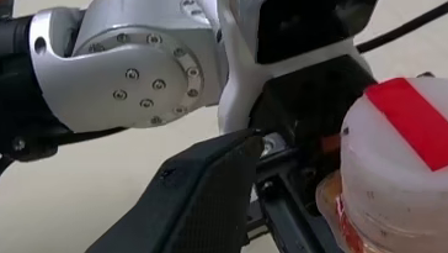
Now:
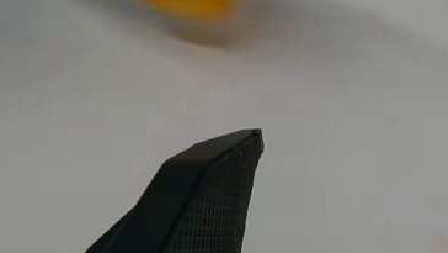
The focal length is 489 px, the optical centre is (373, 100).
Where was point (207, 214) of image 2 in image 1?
on the gripper
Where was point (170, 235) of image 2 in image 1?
on the gripper
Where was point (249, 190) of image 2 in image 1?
on the gripper
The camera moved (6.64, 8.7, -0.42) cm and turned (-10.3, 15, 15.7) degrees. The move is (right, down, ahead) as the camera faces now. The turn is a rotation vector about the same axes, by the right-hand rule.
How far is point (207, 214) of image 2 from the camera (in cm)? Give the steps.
Same point in image 1: it moves with the camera, so can't triangulate
Depth by eye ≈ 7.3 cm
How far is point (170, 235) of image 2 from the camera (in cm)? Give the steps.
Same point in image 1: it moves with the camera, so can't triangulate
Depth by eye ≈ 6.3 cm
